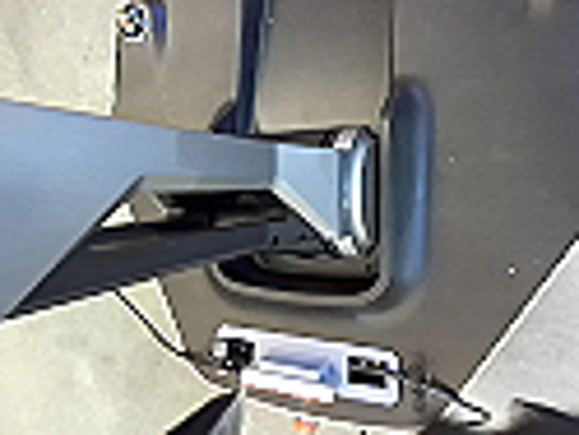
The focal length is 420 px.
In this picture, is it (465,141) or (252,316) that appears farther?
(252,316)

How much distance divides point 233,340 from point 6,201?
1.274ft

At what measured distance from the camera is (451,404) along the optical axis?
37.7 centimetres

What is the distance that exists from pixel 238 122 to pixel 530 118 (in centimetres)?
32.1

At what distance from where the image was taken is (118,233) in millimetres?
233

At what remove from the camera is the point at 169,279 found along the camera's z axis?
1.810 feet

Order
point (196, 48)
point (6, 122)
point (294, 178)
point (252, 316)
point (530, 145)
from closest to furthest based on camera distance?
point (6, 122) < point (294, 178) < point (530, 145) < point (252, 316) < point (196, 48)

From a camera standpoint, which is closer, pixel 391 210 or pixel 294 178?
pixel 294 178

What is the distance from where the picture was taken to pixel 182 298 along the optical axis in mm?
543

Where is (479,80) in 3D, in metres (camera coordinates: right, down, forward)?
(0.175, -0.126, 0.374)

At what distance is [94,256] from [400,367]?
305 millimetres

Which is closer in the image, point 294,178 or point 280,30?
point 294,178

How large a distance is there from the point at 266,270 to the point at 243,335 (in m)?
0.080

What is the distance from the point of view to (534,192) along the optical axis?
348 millimetres

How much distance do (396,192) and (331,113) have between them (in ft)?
0.499

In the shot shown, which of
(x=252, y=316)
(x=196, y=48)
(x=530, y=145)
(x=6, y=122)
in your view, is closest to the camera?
(x=6, y=122)

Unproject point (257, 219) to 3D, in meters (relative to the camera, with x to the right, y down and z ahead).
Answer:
(-0.025, 0.002, 0.332)

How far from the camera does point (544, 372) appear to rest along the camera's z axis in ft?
2.023

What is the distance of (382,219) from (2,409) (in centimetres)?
151.4

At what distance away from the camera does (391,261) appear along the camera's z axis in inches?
14.83

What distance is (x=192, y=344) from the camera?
1.780ft

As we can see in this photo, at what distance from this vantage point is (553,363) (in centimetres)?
61.0

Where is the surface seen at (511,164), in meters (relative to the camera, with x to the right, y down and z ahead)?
(0.196, -0.047, 0.357)
